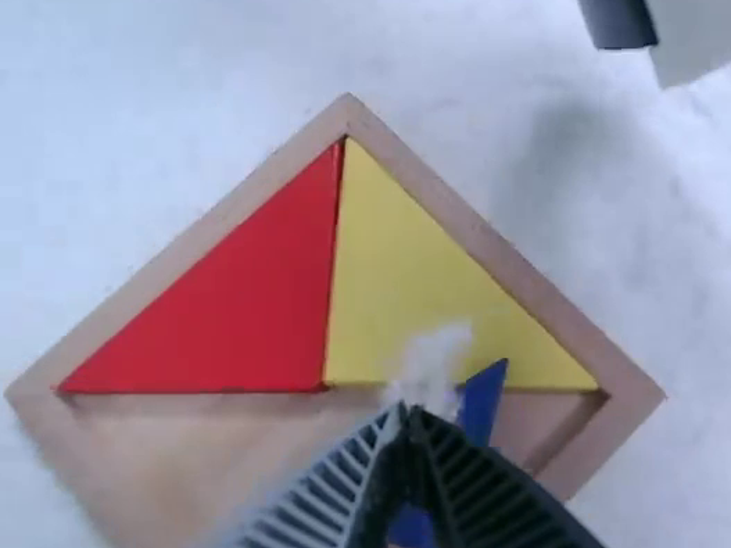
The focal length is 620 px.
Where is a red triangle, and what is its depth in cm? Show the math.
Pixel: (239, 326)
Edge pixels: (197, 263), (311, 391)
Size in pixels = sqrt((311 - 197)^2 + (391 - 263)^2) = 171 px
Real size ≈ 4.9 cm
Distance = focal length * real size / size in pixels = 620 * 4.9 / 171 = 17.8 cm
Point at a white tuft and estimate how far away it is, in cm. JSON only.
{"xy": [423, 383], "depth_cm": 16.4}
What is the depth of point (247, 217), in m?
0.178
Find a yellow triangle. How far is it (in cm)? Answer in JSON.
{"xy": [405, 279], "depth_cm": 17.0}
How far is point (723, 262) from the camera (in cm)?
17.2
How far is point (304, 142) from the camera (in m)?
0.182
